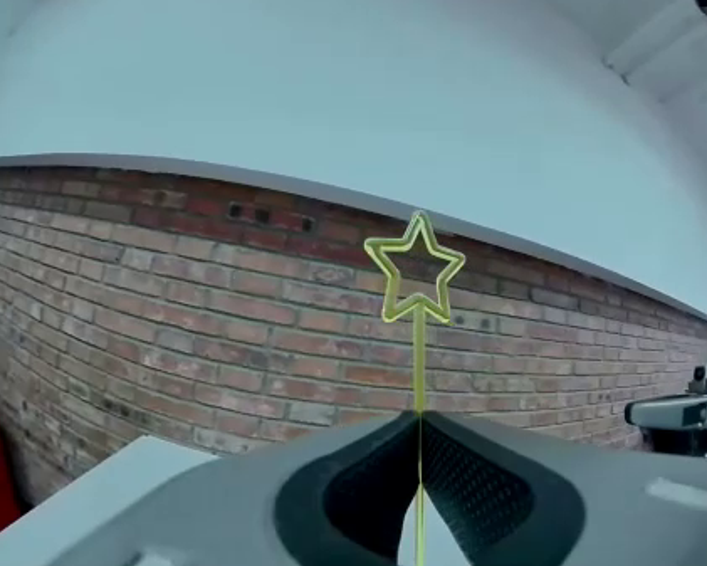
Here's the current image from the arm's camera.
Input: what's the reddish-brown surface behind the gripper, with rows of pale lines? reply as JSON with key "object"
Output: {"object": "brick wall"}
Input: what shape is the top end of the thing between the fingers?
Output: It's an open five-pointed star outline.
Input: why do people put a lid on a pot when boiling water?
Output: The lid traps heat, so the water boils faster and uses less energy.
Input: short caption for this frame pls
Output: Gripper holding a yellow star wand
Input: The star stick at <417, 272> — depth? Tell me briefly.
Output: The star stick at <417, 272> sits 25.7 inches from the camera.
